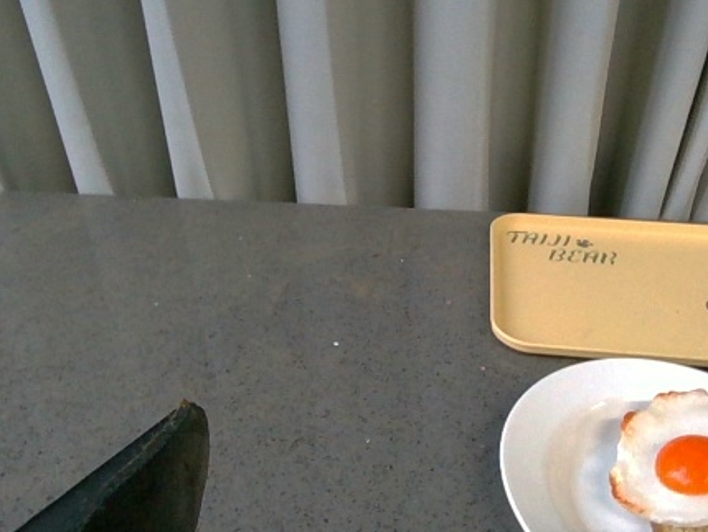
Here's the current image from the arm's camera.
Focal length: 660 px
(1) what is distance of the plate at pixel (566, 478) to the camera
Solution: ~0.38 meters.
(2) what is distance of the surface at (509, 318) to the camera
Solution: ~0.54 meters.
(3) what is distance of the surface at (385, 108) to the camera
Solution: ~0.68 meters.
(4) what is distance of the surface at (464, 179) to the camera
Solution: ~0.69 meters.
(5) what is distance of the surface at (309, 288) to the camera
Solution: ~0.60 meters.
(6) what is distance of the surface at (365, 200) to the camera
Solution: ~0.73 meters.
